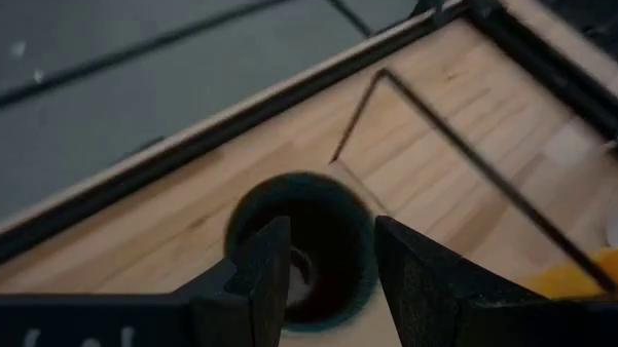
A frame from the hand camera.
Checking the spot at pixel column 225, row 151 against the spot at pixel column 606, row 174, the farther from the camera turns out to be the spot at pixel column 606, row 174.
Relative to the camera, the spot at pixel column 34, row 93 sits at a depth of 1.279 meters.
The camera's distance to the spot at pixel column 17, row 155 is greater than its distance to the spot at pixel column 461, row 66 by 0.625 meters.
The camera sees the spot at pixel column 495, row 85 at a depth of 0.526 meters.
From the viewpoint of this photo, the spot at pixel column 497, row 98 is 0.515 meters away.
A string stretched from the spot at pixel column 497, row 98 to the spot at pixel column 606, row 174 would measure 0.190 meters.
